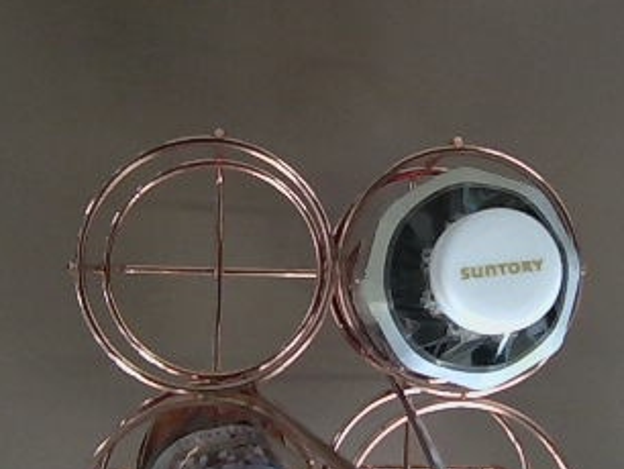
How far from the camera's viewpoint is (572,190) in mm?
496

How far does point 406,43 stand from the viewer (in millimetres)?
490

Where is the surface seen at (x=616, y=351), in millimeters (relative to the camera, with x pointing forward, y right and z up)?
(499, 163, -63)

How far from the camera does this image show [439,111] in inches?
19.37

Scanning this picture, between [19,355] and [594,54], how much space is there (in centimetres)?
33.3

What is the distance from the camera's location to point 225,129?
484 millimetres

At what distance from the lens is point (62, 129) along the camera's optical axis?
0.479m

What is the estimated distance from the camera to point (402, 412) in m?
0.487

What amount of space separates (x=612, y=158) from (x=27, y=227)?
30.3 cm

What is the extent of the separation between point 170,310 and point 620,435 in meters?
0.248

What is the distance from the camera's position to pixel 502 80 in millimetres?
494

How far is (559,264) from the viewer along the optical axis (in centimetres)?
28.3

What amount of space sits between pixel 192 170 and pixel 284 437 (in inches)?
6.94

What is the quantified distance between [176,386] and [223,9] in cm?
18.9

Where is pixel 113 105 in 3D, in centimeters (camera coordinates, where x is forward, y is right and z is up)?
(48.1, -9.9, 6.5)

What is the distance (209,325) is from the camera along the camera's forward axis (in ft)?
1.593

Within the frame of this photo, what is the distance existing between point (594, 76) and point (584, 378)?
161 mm

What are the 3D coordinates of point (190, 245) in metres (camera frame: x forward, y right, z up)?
(0.484, -0.061, -0.006)
